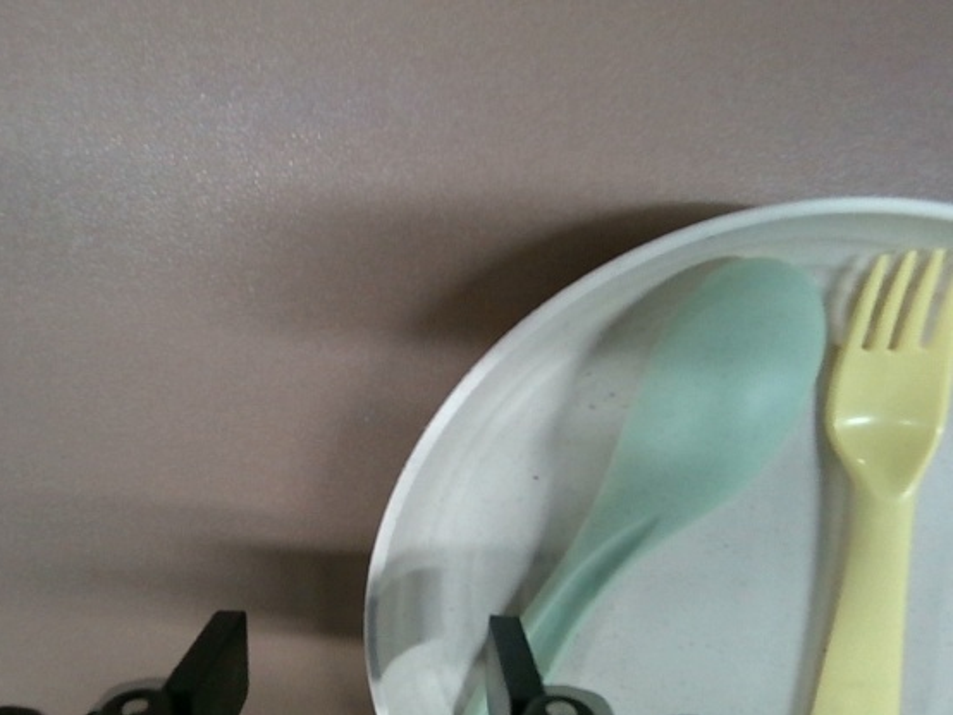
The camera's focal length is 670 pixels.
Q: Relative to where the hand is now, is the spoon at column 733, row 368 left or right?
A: Right.
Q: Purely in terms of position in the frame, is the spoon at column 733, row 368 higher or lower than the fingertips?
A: Higher.
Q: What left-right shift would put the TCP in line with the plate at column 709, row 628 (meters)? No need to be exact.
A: 0.09 m right.
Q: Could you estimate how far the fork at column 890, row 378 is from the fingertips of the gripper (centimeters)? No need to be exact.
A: 15 cm.
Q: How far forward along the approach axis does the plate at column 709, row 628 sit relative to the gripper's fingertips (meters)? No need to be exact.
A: 0.02 m.
